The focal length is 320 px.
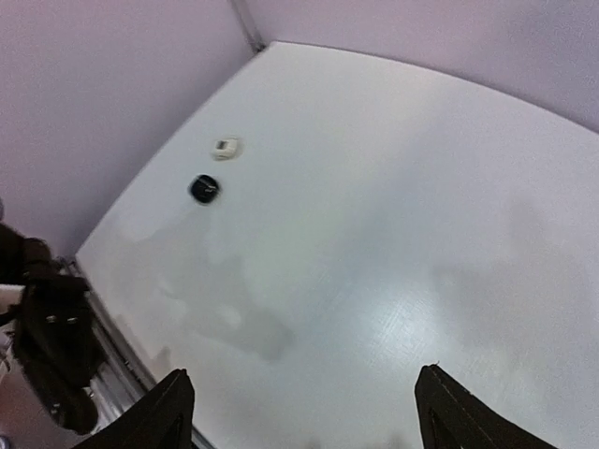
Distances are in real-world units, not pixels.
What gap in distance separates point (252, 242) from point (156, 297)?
0.176 m

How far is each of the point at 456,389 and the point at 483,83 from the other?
58.4 centimetres

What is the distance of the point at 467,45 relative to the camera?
0.439 meters

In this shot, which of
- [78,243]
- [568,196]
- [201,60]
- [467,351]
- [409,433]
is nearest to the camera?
[409,433]

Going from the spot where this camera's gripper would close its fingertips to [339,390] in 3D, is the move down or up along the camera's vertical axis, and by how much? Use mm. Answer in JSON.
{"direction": "down", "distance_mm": 133}

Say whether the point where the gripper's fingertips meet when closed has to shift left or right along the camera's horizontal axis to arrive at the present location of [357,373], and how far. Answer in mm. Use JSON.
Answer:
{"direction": "right", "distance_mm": 62}

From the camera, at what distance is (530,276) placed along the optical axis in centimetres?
31.6

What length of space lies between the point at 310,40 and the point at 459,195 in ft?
1.675

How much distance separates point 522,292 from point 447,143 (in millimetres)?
245

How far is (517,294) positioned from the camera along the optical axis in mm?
312

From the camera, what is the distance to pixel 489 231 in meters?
0.360

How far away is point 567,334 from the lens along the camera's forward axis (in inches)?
10.50

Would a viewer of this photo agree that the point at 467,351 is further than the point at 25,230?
No

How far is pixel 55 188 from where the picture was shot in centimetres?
52.6

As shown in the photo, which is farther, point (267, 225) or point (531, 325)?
point (267, 225)

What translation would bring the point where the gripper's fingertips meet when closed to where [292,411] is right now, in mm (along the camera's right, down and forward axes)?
(-11, 161, 228)

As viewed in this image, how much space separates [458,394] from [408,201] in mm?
366

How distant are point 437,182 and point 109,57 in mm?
644

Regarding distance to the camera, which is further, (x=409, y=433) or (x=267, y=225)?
(x=267, y=225)

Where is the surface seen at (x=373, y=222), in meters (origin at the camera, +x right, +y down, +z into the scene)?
(0.096, -0.002, 0.412)

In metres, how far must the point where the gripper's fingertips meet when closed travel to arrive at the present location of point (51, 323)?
0.233

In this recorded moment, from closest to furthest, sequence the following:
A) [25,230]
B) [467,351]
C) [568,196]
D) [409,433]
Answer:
[409,433]
[467,351]
[568,196]
[25,230]

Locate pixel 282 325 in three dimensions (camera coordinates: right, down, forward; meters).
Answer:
(-0.023, 0.124, 0.378)

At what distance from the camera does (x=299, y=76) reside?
622 millimetres

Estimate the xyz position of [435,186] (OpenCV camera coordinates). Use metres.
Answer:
(0.186, -0.051, 0.412)

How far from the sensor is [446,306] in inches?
13.12

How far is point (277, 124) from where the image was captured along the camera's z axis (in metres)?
0.558
